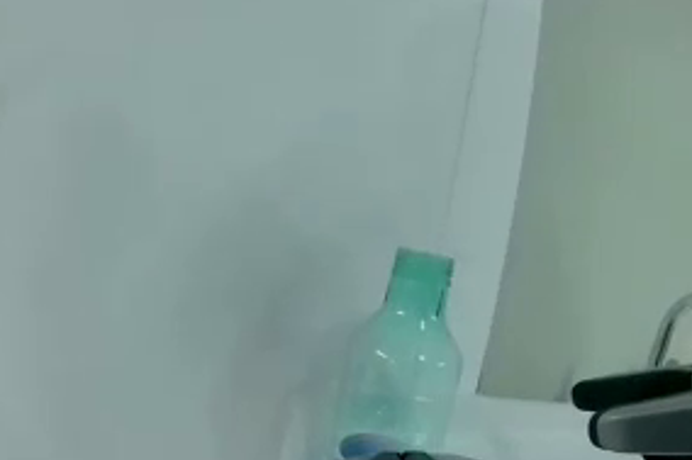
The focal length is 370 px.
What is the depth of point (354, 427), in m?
0.358
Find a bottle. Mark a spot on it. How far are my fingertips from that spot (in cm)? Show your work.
Where the fingertips would meet: pixel (423, 442), depth ≈ 11.0 cm
Bottle: pixel (405, 363), depth ≈ 35.8 cm
Ahead = object depth − fingertip depth = 35.8 − 11.0 = 24.8 cm
Right of the fingertips ≈ -0.1 cm
Down from the fingertips ≈ 3.7 cm
Total distance = √(ahead² + right² + down²) = √(24.8² + (-0.1)² + 3.7²) = 25.1 cm
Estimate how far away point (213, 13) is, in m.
0.456
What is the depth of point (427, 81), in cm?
49.0
